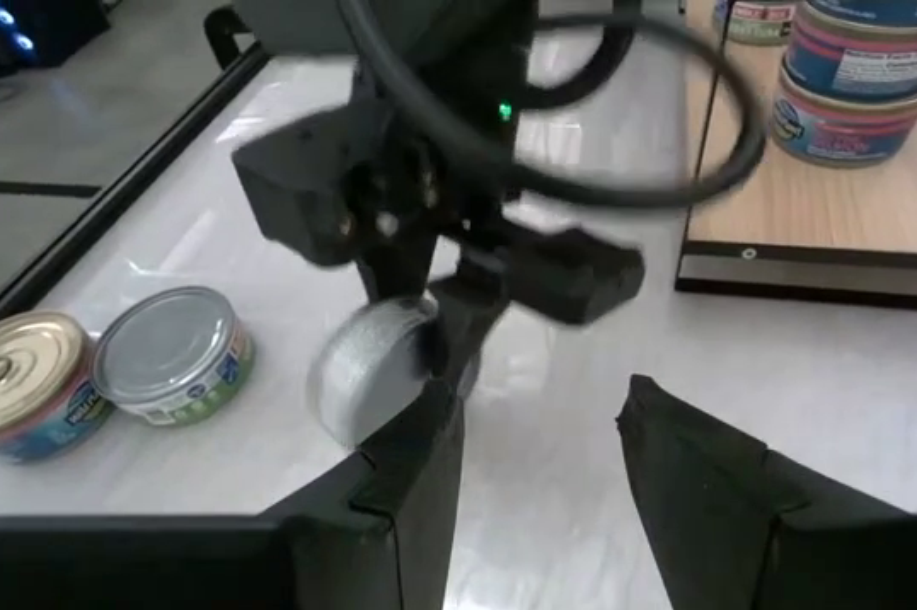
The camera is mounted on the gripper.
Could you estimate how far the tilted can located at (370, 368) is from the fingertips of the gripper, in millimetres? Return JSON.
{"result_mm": 128}
